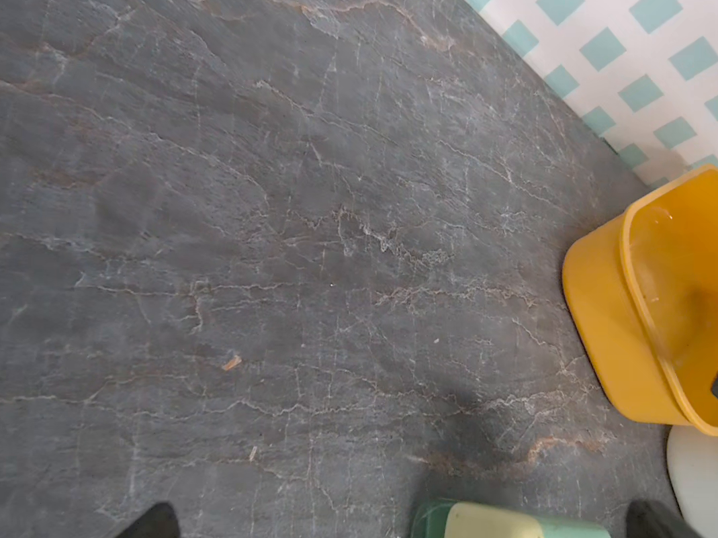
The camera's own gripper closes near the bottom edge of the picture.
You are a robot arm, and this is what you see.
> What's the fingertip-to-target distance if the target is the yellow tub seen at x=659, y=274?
My estimate: 16.9 inches.
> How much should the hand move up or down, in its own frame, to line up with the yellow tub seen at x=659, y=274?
The gripper should go 4.2 inches down.
